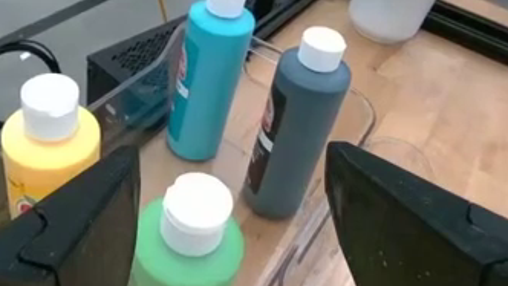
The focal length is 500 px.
Q: If this image were split down the middle into two tiles, which tile would hold the yellow bottle at (51,130), left or right?
A: left
Q: Which direction, right or left, should a viewer glance to move from the yellow bottle at (51,130) over to the green bottle at (190,237) in this picture?
A: right
Q: For a loop over y counting up from 0 in top-left-origin pixel coordinates, which is reached first, the green bottle at (190,237) or the yellow bottle at (51,130)?
A: the yellow bottle
